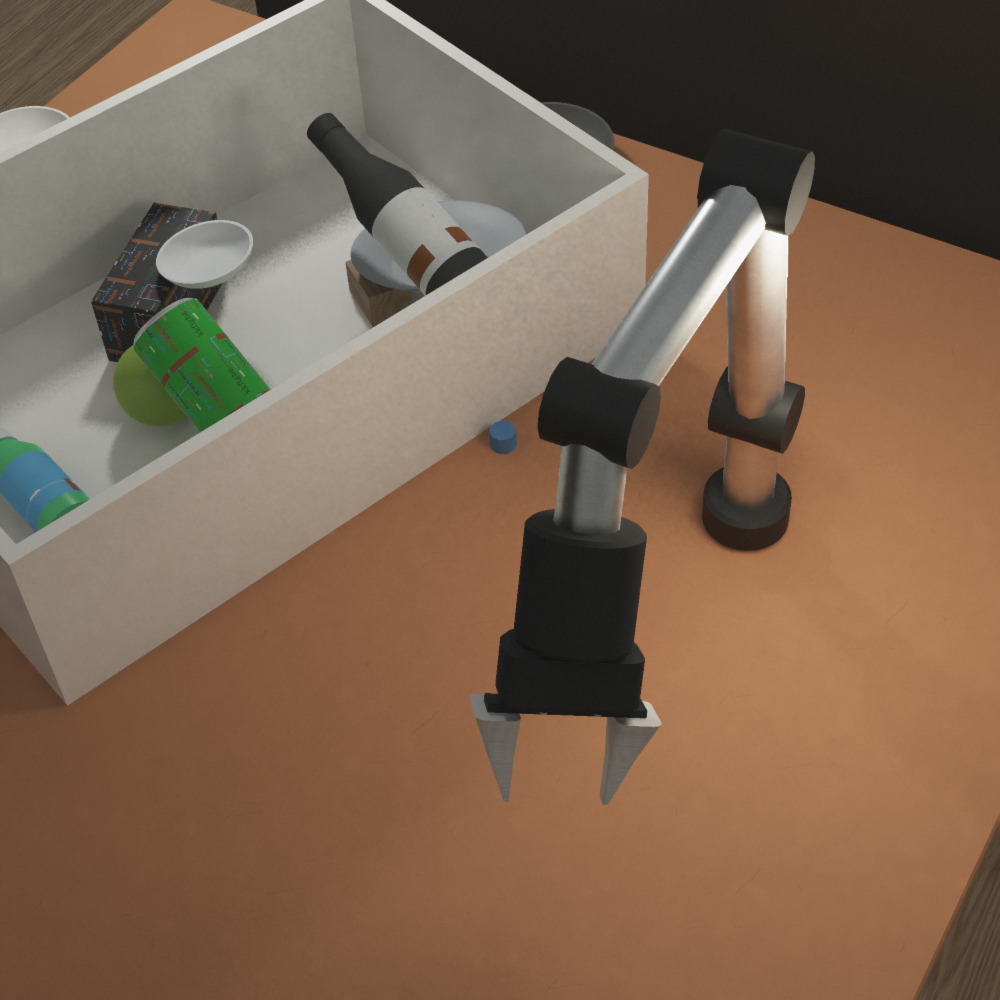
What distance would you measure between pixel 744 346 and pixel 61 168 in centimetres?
65.7

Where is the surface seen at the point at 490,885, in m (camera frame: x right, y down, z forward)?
(-0.007, 0.265, 1.187)

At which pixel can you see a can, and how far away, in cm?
(197, 363), 136.8 cm

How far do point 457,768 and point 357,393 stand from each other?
294 mm

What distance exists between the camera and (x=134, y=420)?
4.870ft

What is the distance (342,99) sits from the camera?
66.16 inches

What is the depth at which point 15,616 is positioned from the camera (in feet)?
4.149

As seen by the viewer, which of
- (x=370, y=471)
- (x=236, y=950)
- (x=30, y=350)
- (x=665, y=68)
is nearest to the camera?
(x=236, y=950)

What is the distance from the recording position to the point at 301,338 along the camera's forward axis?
154.2cm

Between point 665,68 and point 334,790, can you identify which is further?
point 665,68

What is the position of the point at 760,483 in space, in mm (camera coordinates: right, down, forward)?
(200, -13, 1326)

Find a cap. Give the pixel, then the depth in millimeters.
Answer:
(503,437), 1435 millimeters

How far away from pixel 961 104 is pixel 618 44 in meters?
0.372

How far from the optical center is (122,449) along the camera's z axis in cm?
146.3

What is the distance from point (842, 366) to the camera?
149.7 centimetres

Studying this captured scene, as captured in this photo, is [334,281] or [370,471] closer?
[370,471]

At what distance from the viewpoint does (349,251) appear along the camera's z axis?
1616 millimetres

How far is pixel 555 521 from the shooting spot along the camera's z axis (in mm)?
1043

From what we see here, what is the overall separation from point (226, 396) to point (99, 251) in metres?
0.303
